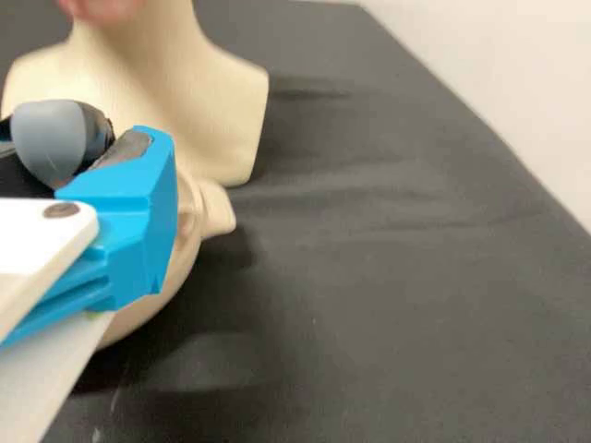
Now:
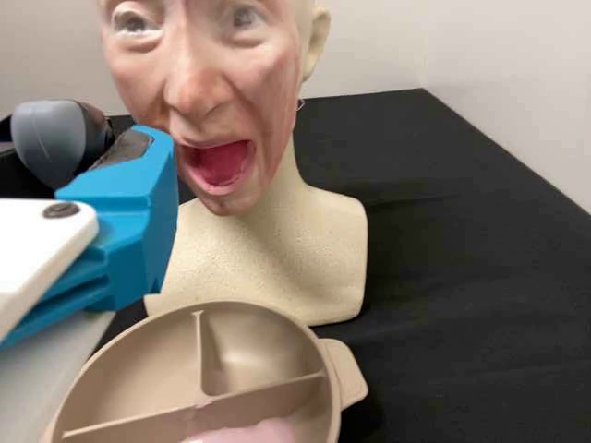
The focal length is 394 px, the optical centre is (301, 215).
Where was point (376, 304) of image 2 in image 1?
[267, 175]
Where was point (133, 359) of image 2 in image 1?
out of view
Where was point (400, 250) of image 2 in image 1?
[301, 133]
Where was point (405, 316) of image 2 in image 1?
[294, 185]
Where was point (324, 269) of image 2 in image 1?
[214, 126]
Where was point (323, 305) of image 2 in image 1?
[210, 164]
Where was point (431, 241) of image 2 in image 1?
[333, 128]
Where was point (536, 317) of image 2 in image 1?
[412, 194]
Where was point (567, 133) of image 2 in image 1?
[475, 41]
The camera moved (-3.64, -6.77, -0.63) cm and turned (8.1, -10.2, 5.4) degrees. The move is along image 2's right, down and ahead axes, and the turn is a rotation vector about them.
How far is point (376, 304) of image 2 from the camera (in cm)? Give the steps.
Same point in image 1: (267, 175)
Lens distortion: small
Corrected for the turn = (267, 175) rotated by (-8.1, 10.2, -5.4) degrees = (336, 231)
Shift in y = 231 − 304 = -73 px
Pixels from centre = 231 − 215 = 16 px
Depth = (focal length × move down − pixels from centre × move ahead) / shift = (394 × (-6.77) − 16 × (-0.63)) / (-73) = (-2667.38 − (-10.08)) / (-73) = -2657.3 / (-73) = 36.4 cm
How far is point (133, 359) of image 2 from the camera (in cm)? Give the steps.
Same point in image 1: out of view, so can't triangulate
Estimated depth ≈ 29.5 cm
